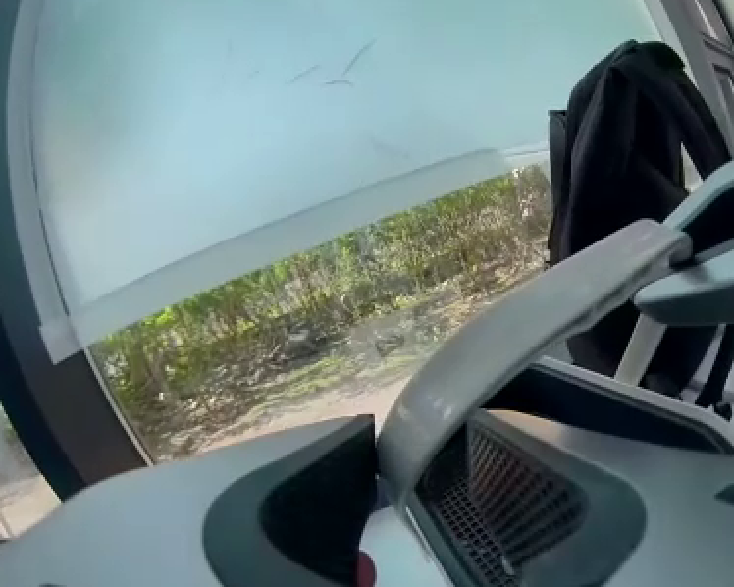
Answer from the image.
Q1. distance camera the surface at [381, 24]
Use inches. Roughly is fine.
A1. 14

Q2. Camera distance of the surface at [640, 169]? Use inches. Roughly is fine.
A2. 10

Q3. How far is the surface at [248, 95] from the surface at [297, 179]? Use inches. Roughly is fine.
A3. 5

Q4. Say which is more distant from the camera: the surface at [275, 389] or the surface at [444, 191].
A4. surface at [275, 389]

Q5. The surface at [248, 95] is how far from the camera? Use inches. Roughly is fine.
A5. 13

Q6. How far is the surface at [350, 34] from me, looking through this camera? Use inches. Roughly is fine.
A6. 14

Q7. Less than 7 inches from the camera: is that where the surface at [297, 179] is? True or false?
A7. false

